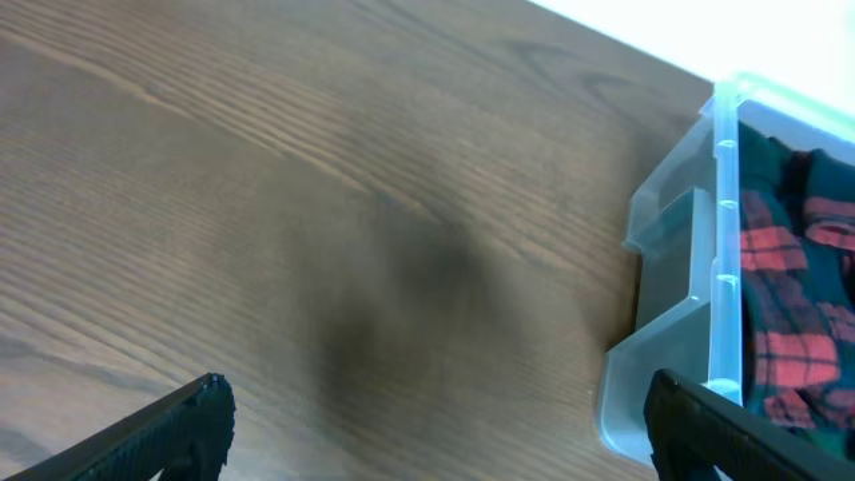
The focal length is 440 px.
Question: How far is the container located at [684, 340] displaced sideways from the gripper fingers?
Answer: 14.6 centimeters to the right.

Question: What's the remaining forward stroke to the container located at [684, 340]?
Answer: 12.7 centimeters.

